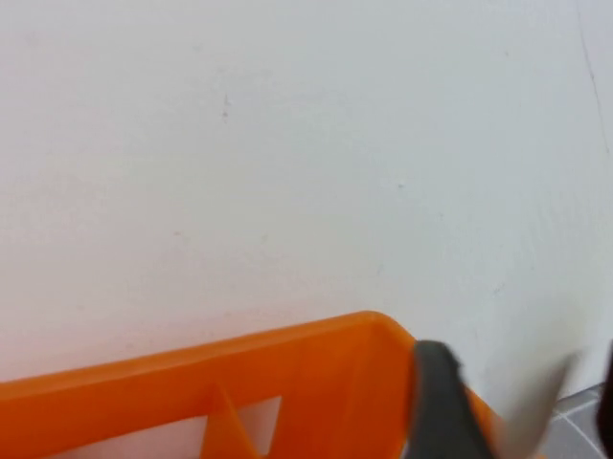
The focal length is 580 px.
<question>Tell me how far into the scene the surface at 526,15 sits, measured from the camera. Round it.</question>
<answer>9 in</answer>
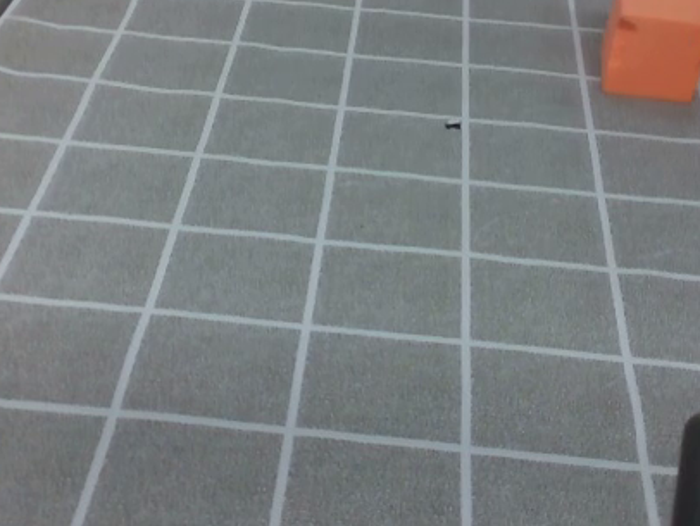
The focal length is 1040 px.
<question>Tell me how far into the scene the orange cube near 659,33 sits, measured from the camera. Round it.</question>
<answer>16 in</answer>
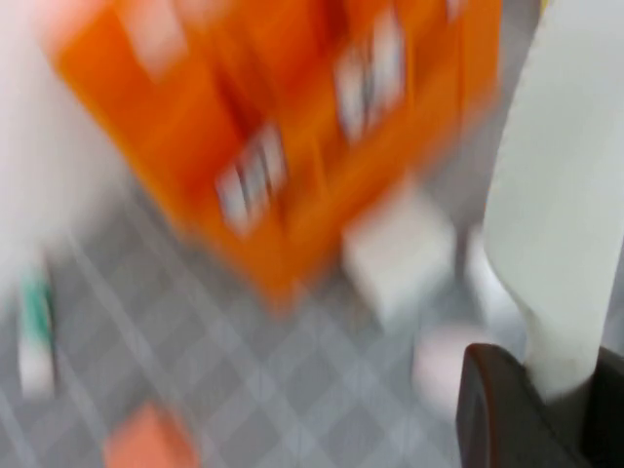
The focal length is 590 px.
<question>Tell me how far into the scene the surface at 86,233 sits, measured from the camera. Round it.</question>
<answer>19 in</answer>
